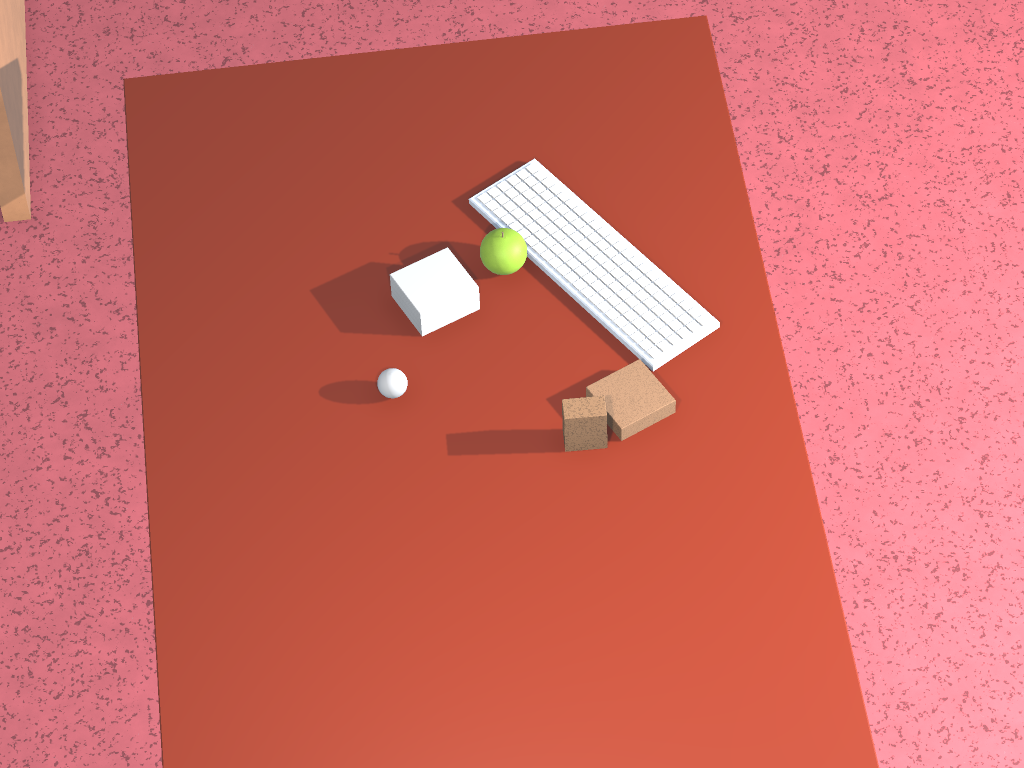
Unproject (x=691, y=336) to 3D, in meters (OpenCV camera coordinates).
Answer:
(0.264, -0.070, 4.468)

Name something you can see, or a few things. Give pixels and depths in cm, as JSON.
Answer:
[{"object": "box", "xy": [584, 423], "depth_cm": 431.2}]

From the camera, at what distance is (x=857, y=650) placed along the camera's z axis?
5.173 m

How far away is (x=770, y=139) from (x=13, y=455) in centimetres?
158.7

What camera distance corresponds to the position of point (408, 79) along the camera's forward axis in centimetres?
483.5

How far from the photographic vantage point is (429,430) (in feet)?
14.410

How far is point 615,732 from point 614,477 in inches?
16.76

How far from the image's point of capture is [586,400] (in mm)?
4319

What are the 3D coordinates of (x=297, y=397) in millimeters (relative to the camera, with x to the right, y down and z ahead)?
(-313, 20, 4438)

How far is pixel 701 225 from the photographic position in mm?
4622

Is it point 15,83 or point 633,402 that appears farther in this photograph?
point 15,83

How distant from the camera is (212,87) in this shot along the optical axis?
15.872ft

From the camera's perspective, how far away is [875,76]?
601.7cm

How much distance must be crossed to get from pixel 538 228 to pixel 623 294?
0.184m

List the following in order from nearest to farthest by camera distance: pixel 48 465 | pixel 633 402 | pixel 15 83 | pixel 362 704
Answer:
pixel 362 704, pixel 633 402, pixel 48 465, pixel 15 83

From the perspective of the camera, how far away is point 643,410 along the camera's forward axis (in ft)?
14.322

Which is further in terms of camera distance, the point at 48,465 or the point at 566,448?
the point at 48,465

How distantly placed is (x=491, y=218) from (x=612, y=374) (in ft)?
1.208
